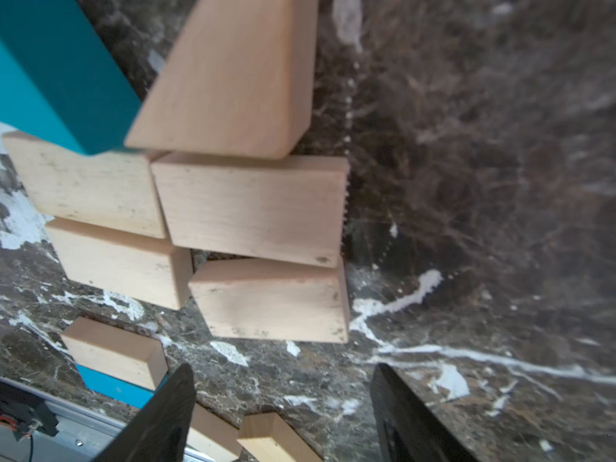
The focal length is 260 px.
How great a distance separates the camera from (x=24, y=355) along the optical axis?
20.7 cm

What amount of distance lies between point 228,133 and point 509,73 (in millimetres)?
67

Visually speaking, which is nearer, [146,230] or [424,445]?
[424,445]

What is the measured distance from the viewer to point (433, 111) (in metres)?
0.072

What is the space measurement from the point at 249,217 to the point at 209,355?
0.104m

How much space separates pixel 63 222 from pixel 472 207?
0.507 ft

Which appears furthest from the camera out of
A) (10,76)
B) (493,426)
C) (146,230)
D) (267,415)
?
(267,415)

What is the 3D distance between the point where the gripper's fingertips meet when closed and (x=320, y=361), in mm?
39

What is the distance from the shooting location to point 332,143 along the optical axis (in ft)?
0.262

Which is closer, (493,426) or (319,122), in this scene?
(319,122)

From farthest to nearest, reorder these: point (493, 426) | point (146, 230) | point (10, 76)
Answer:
point (493, 426) → point (146, 230) → point (10, 76)

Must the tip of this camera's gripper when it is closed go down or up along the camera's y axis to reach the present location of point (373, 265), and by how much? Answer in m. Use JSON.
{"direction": "up", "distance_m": 0.039}

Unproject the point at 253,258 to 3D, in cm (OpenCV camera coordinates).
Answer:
(-2.1, 1.0, 9.8)

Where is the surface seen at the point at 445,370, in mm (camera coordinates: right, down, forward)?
(59, 56, 119)

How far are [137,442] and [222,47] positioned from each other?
8.3cm

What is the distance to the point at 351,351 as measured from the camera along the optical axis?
123 millimetres

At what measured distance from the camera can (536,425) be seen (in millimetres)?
126

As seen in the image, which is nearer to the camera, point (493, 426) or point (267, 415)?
point (493, 426)

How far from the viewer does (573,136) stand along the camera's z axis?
0.071 m

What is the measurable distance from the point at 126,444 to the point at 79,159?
0.269 feet

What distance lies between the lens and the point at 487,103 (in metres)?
0.069

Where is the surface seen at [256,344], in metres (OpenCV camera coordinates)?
(-0.027, 0.055, 0.132)

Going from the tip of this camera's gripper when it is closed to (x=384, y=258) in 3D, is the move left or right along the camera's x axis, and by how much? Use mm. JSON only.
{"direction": "right", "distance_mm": 36}

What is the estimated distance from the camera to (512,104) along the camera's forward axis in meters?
0.069

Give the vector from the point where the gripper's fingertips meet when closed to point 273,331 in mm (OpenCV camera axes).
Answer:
(-5, -13, 8)

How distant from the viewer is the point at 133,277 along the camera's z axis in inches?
4.15

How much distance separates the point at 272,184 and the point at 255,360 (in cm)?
10.4
